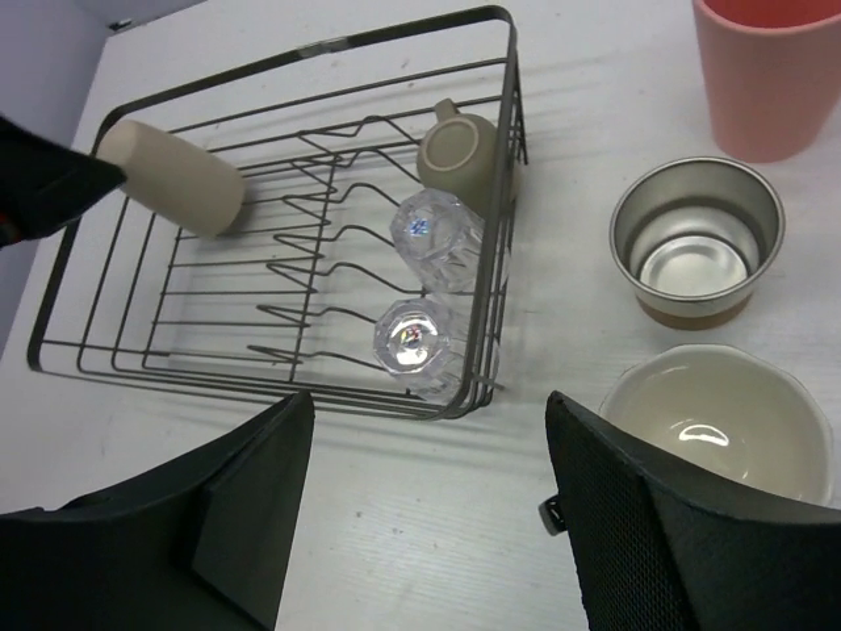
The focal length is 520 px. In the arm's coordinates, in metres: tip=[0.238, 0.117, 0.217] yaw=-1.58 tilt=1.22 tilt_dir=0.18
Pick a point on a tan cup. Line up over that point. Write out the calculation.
Tan cup: pixel (178, 182)
Where the gripper would land: (574, 438)
Error right in the picture ~ -0.298 m
Error up in the picture ~ 0.218 m
Picture right, in the arm's axes = (cos(yaw), sin(yaw)) = (cos(-1.58), sin(-1.58)) = (-0.009, -1.000)
Picture up, in the arm's axes = (-sin(yaw), cos(yaw)) = (1.000, -0.009)
Move = error right * picture right + error up * picture up = -0.298 * (-0.009, -1.000) + 0.218 * (1.000, -0.009) = (0.221, 0.296) m
New position = tip + move = (0.238, 0.117) + (0.221, 0.296) = (0.459, 0.413) m
Length of the move = sqrt(0.221**2 + 0.296**2) = 0.369 m
Lined up to begin with (within 0.02 m)? 0.369 >= 0.02, so no
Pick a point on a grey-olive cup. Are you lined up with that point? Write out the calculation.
Grey-olive cup: pixel (463, 151)
Where the gripper would land: (574, 438)
Error right in the picture ~ -0.038 m
Error up in the picture ~ 0.170 m
Picture right, in the arm's axes = (cos(yaw), sin(yaw)) = (cos(-1.58), sin(-1.58)) = (-0.009, -1.000)
Picture up, in the arm's axes = (-sin(yaw), cos(yaw)) = (1.000, -0.009)
Move = error right * picture right + error up * picture up = -0.038 * (-0.009, -1.000) + 0.170 * (1.000, -0.009) = (0.170, 0.036) m
New position = tip + move = (0.238, 0.117) + (0.170, 0.036) = (0.408, 0.153) m
Length of the move = sqrt(0.170**2 + 0.036**2) = 0.174 m
Lined up (within 0.02 m)? 0.174 >= 0.02, so no
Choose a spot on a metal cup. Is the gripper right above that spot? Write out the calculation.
Metal cup: pixel (697, 241)
Where the gripper would land: (574, 438)
Error right in the picture ~ 0.086 m
Error up in the picture ~ 0.117 m
Picture right, in the arm's axes = (cos(yaw), sin(yaw)) = (cos(-1.58), sin(-1.58)) = (-0.009, -1.000)
Picture up, in the arm's axes = (-sin(yaw), cos(yaw)) = (1.000, -0.009)
Move = error right * picture right + error up * picture up = 0.086 * (-0.009, -1.000) + 0.117 * (1.000, -0.009) = (0.116, -0.087) m
New position = tip + move = (0.238, 0.117) + (0.116, -0.087) = (0.354, 0.030) m
Length of the move = sqrt(0.116**2 + (-0.087)**2) = 0.145 m
Lined up (within 0.02 m)? 0.145 >= 0.02, so no
